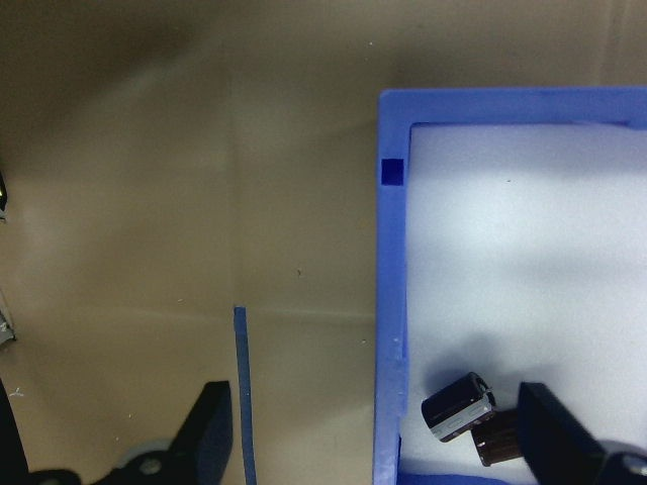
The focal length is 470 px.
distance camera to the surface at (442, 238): 29.6 cm
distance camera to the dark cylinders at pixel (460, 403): 29.9 cm
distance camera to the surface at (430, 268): 30.3 cm
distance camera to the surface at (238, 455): 40.5 cm
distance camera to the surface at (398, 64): 29.4 cm
